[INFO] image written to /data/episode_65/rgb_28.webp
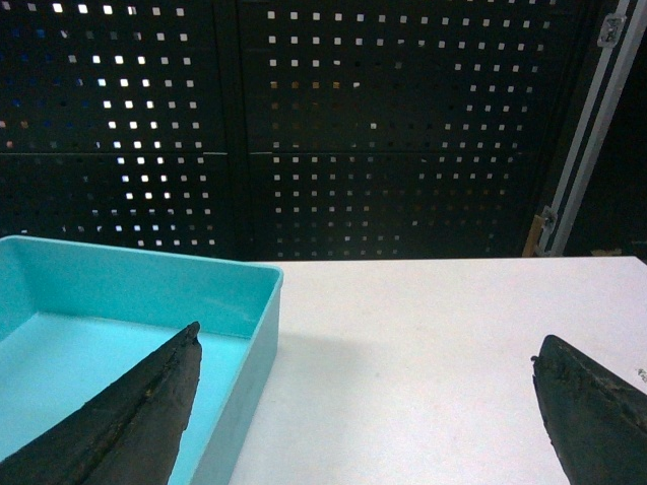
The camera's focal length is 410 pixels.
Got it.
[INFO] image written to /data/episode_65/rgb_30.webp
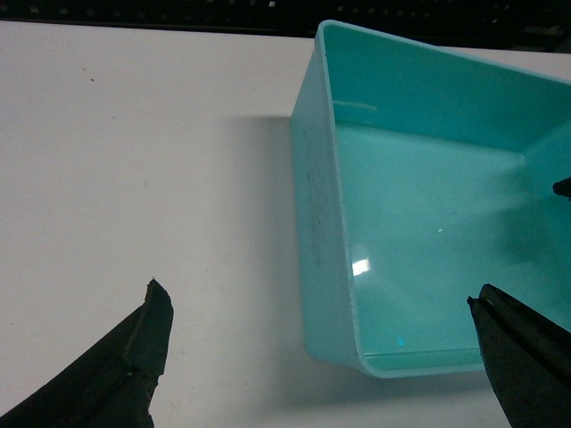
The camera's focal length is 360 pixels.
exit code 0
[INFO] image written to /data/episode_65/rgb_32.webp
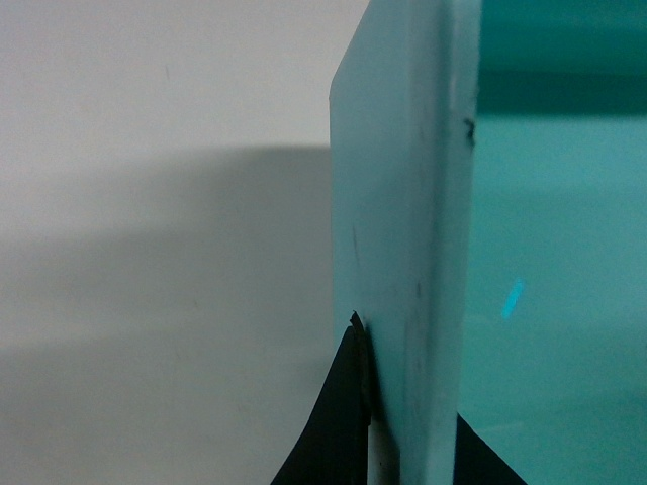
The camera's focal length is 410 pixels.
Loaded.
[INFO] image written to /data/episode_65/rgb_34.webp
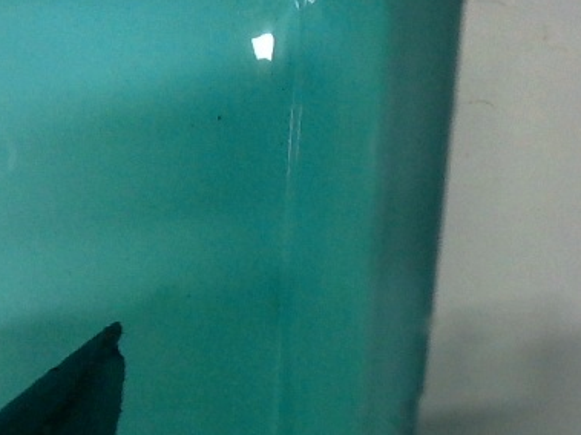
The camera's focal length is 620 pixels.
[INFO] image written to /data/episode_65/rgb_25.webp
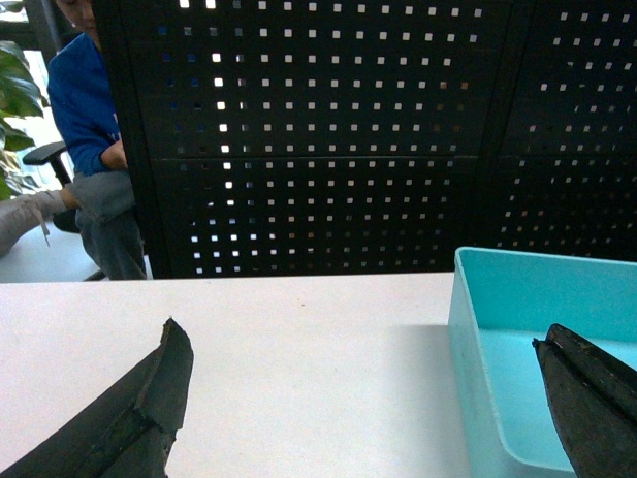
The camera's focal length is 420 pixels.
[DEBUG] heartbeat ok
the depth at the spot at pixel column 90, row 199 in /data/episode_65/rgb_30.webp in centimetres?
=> 26.4 cm
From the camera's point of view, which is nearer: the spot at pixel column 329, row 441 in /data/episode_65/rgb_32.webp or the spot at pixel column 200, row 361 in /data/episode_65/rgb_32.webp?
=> The spot at pixel column 329, row 441 in /data/episode_65/rgb_32.webp
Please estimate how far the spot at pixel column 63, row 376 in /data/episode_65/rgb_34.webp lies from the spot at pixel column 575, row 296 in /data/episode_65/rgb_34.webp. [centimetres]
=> 11.1 cm
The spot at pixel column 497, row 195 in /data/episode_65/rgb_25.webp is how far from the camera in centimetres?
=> 81.8 cm
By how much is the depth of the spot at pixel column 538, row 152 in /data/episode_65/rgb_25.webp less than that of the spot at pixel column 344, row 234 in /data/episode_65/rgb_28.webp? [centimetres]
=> 12.2 cm
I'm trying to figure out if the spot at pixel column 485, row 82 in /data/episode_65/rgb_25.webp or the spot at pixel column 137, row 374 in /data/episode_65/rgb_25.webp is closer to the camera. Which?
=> The spot at pixel column 137, row 374 in /data/episode_65/rgb_25.webp
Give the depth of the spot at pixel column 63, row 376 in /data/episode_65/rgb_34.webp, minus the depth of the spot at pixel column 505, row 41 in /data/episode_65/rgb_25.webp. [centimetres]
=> -58.5 cm
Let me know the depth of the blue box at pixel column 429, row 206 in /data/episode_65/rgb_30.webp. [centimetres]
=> 35.4 cm
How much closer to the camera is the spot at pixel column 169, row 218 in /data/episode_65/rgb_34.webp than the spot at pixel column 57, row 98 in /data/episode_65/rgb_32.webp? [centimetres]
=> 5.8 cm
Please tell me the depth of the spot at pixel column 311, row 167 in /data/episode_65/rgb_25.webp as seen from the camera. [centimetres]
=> 76.0 cm
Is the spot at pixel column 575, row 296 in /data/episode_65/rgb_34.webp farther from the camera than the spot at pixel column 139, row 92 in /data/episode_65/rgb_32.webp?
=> Nope
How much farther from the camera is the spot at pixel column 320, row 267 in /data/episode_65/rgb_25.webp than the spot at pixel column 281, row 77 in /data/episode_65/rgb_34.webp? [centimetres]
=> 73.7 cm
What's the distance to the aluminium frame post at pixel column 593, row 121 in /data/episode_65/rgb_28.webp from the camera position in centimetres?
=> 77.7 cm
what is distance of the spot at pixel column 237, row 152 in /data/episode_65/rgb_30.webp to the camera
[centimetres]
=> 31.3 cm
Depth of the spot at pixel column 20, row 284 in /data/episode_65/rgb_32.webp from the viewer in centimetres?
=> 19.5 cm
